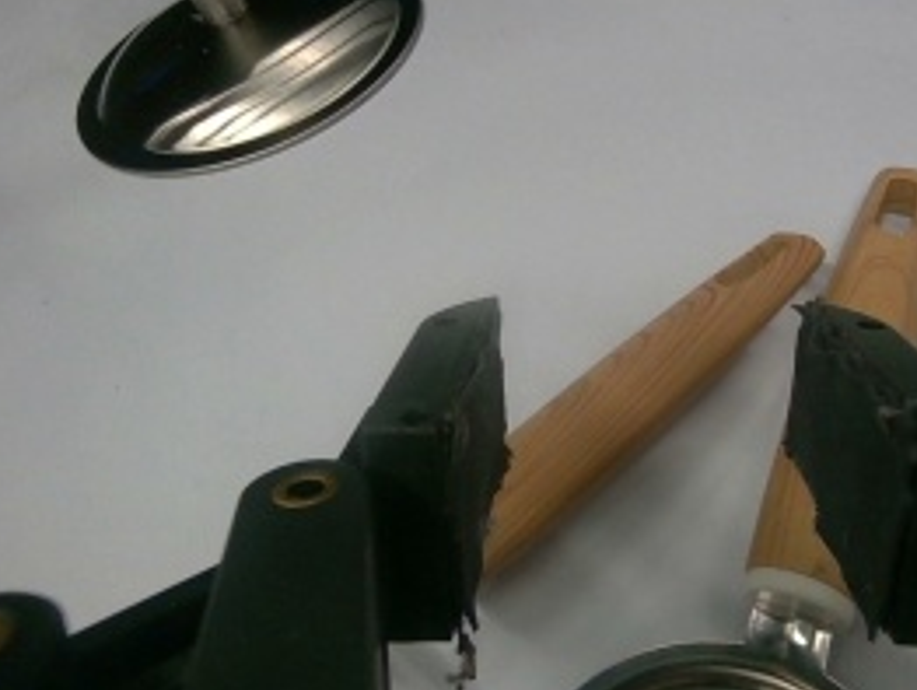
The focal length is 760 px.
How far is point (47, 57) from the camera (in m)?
0.351
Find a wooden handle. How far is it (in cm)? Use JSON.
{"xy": [586, 432], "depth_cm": 16.0}
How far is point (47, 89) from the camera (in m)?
0.333
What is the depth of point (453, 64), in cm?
28.6
